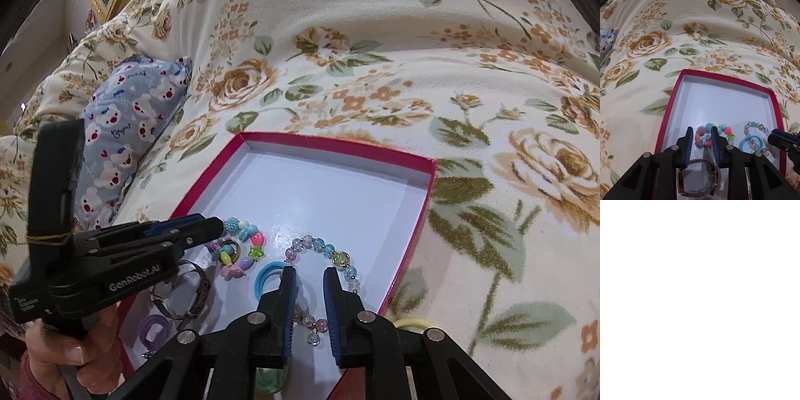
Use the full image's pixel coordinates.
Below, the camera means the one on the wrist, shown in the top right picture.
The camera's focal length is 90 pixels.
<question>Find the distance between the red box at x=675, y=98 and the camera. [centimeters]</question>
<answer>Looks like 15.4 centimeters.</answer>
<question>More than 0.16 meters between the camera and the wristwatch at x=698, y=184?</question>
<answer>Nope</answer>
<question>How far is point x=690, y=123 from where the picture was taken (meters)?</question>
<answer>Somewhere near 0.146 meters.</answer>
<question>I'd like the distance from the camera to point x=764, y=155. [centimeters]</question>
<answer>About 12.0 centimeters.</answer>
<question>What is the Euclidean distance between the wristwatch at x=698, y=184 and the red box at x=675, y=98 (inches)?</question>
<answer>approx 5.5 inches</answer>
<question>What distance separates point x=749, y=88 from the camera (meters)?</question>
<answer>Point x=749, y=88 sits about 0.187 meters away.</answer>
